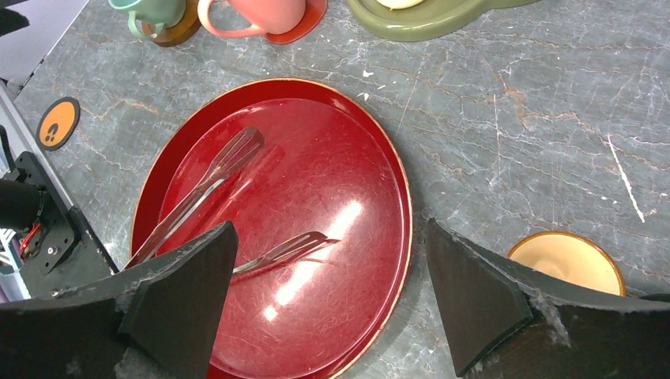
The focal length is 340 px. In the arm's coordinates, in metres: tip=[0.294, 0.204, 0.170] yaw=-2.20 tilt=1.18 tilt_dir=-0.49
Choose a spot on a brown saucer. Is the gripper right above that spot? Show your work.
Brown saucer: pixel (175, 35)
Spot straight below the gripper: (391, 255)
Gap right in the image ≈ -0.264 m
Gap up in the image ≈ 0.288 m
Image right, in the arm's axes = (cos(yaw), sin(yaw)) = (cos(-2.20), sin(-2.20)) = (-0.589, -0.808)
Image up, in the arm's axes = (-sin(yaw), cos(yaw)) = (0.808, -0.589)
Move = gap right × image right + gap up × image up = -0.264 × (-0.589, -0.808) + 0.288 × (0.808, -0.589) = (0.388, 0.044) m
Goal = tip + move = (0.294, 0.204) + (0.388, 0.044) = (0.682, 0.248) m
Length of the move = √(0.388² + 0.044²) = 0.390 m
Lined up (within 0.02 m)? 0.390 ≥ 0.02, so no
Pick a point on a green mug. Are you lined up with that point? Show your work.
Green mug: pixel (161, 15)
Spot straight below the gripper: (391, 255)
Gap right in the image ≈ -0.259 m
Gap up in the image ≈ 0.294 m
Image right, in the arm's axes = (cos(yaw), sin(yaw)) = (cos(-2.20), sin(-2.20)) = (-0.589, -0.808)
Image up, in the arm's axes = (-sin(yaw), cos(yaw)) = (0.808, -0.589)
Move = gap right × image right + gap up × image up = -0.259 × (-0.589, -0.808) + 0.294 × (0.808, -0.589) = (0.390, 0.036) m
Goal = tip + move = (0.294, 0.204) + (0.390, 0.036) = (0.684, 0.240) m
Length of the move = √(0.390² + 0.036²) = 0.392 m
Lined up (within 0.02 m)? 0.392 ≥ 0.02, so no
